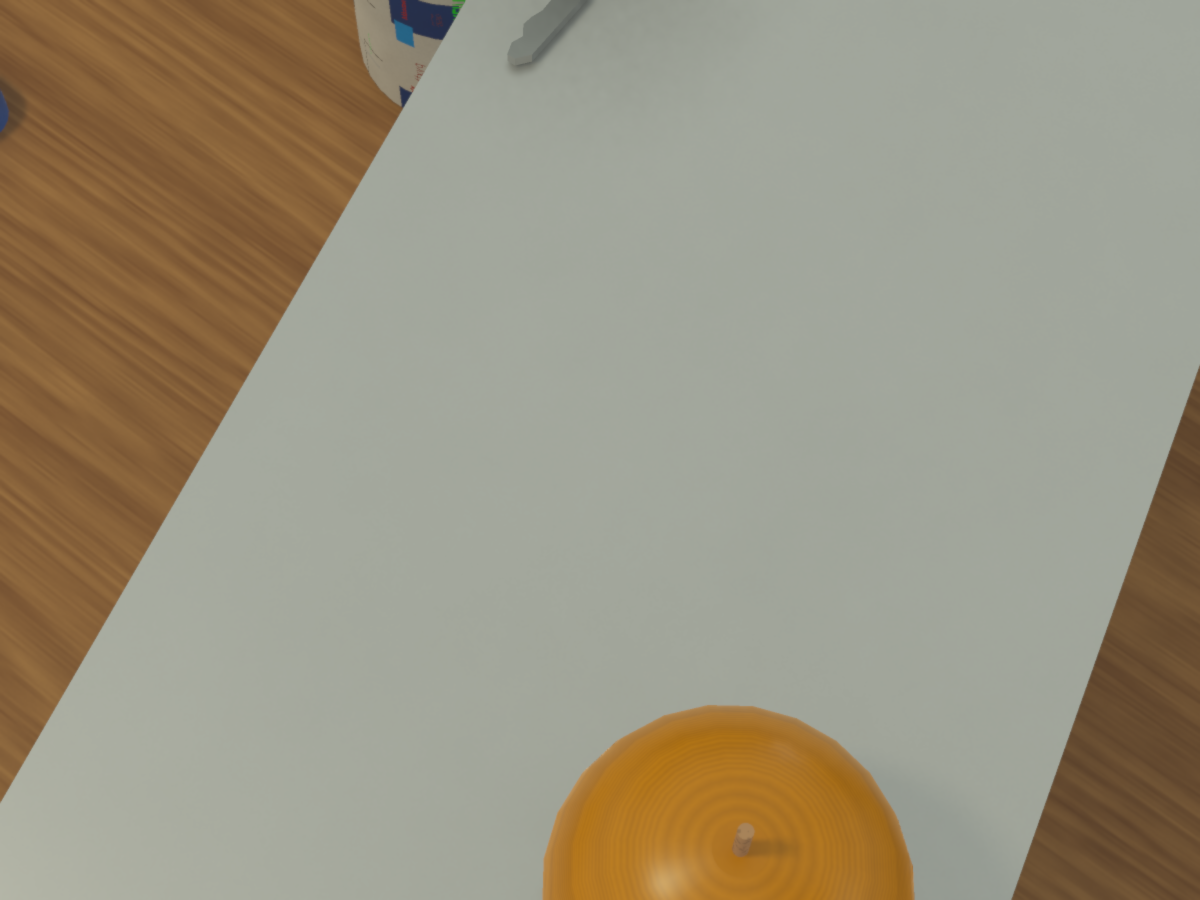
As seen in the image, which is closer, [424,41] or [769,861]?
[769,861]

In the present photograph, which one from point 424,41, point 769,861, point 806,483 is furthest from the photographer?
point 424,41

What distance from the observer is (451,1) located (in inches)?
24.39

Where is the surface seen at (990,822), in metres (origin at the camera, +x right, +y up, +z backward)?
(0.070, -0.067, -0.368)

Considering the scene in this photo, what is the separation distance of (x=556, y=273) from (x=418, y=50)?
0.829 feet

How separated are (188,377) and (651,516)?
0.946 feet

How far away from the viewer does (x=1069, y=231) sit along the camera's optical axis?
421 mm

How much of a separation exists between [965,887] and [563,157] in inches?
6.65

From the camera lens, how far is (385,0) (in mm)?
632

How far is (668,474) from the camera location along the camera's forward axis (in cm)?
39.6

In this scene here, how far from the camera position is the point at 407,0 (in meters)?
0.62

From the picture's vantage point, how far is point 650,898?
0.31 meters

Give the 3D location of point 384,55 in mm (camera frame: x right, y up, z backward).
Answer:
(-70, 127, -661)

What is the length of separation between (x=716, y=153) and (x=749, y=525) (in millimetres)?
85

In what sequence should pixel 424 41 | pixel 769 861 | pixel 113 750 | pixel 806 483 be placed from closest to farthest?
pixel 769 861, pixel 113 750, pixel 806 483, pixel 424 41

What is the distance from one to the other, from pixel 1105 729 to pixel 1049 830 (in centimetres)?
3.6

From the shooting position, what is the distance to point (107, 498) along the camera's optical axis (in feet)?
2.05

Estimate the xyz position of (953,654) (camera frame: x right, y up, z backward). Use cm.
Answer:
(6.6, -3.8, -38.1)

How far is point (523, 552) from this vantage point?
0.39 m

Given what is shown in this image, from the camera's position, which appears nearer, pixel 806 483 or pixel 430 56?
pixel 806 483

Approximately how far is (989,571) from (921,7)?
132 millimetres

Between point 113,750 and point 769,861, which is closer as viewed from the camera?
point 769,861

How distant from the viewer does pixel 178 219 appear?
66.7 cm
